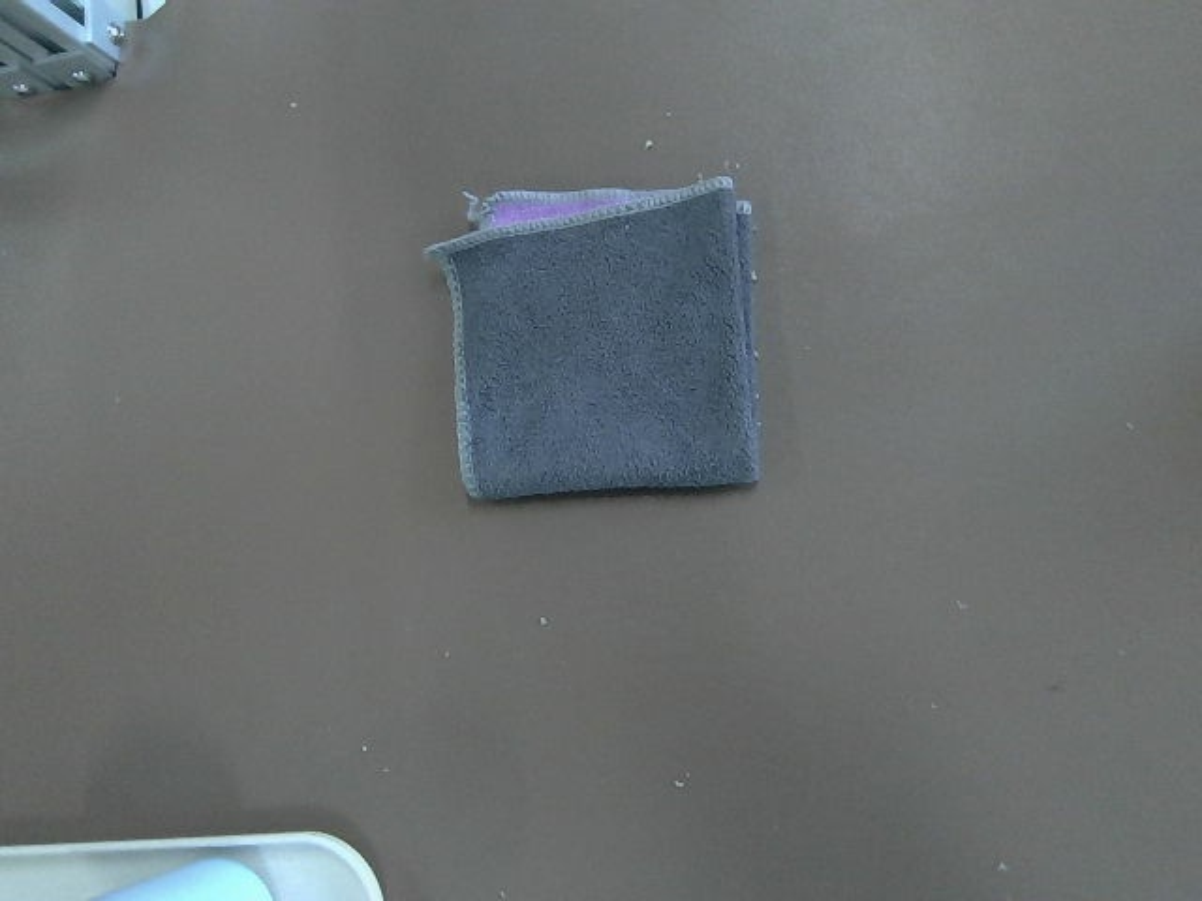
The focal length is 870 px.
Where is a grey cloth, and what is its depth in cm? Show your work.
Pixel: (607, 346)
Edge pixels: (456, 349), (752, 330)
Apparent span = √((752 - 456)² + (349 - 330)²) = 297 px
True span ≈ 12.5 cm
Distance = focal length · true span / apparent span = 870 · 12.5 / 297 = 36.6 cm
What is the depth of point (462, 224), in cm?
38.8
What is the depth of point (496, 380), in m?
0.37
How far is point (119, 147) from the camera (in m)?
0.43
